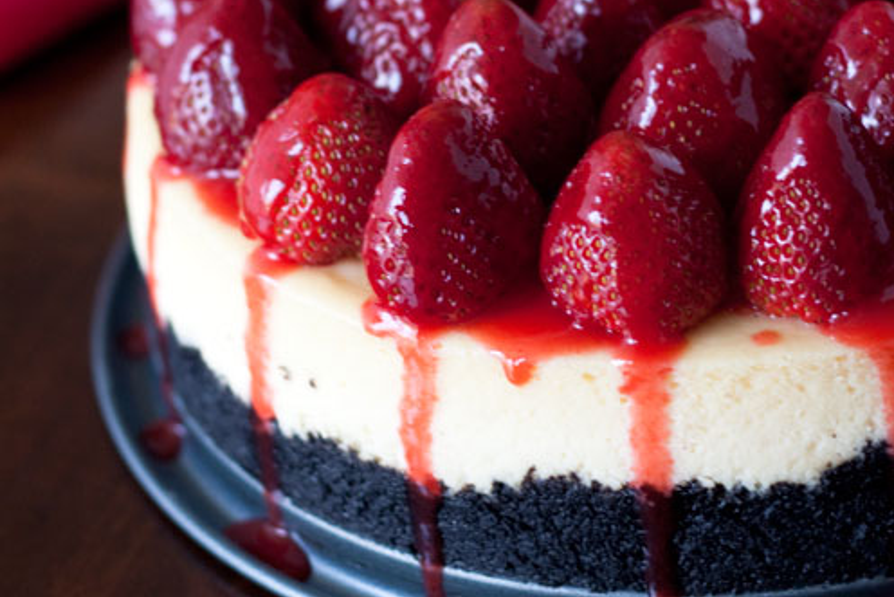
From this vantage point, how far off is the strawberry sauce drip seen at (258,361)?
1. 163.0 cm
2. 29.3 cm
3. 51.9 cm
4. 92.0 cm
3

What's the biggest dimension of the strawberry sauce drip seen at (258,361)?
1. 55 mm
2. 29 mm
1

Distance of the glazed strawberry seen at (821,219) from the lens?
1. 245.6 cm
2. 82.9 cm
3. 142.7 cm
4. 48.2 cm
4

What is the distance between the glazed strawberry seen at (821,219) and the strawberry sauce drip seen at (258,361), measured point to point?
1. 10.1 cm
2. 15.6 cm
1

